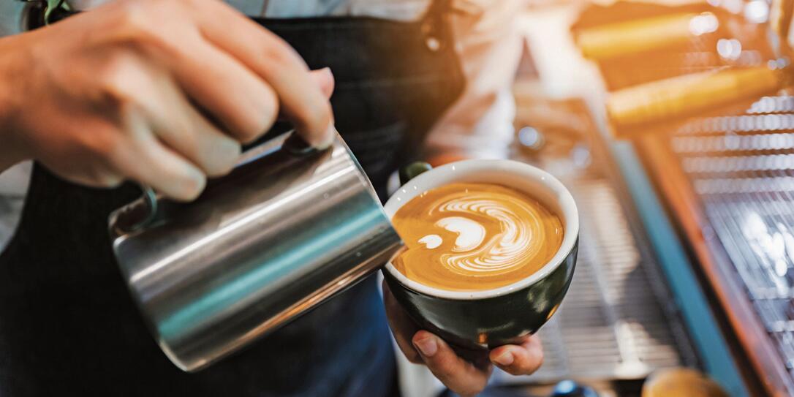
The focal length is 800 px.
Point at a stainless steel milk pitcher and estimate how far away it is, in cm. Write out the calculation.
Position in the image: (250, 248)
Edge pixels: (136, 298), (374, 194)
Apparent span = sqrt((374 - 136)**2 + (298 - 194)**2) = 260 px
Physical span ~ 11.0 cm
Distance = focal length * physical span / apparent span = 800 * 11.0 / 260 = 33.8 cm
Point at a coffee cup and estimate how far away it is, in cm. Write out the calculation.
Position in the image: (496, 303)
Edge pixels: (461, 345), (526, 164)
Apparent span = sqrt((526 - 461)**2 + (345 - 164)**2) = 192 px
Physical span ~ 9.2 cm
Distance = focal length * physical span / apparent span = 800 * 9.2 / 192 = 38.3 cm
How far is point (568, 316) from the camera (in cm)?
64.0
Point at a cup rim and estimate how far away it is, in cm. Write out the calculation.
Position in the image: (488, 166)
Edge pixels: (390, 218), (577, 218)
Apparent span = 577 - 390 = 187 px
Physical span ~ 10.0 cm
Distance = focal length * physical span / apparent span = 800 * 10.0 / 187 = 42.8 cm
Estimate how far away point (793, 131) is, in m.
0.642
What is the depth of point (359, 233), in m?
0.348
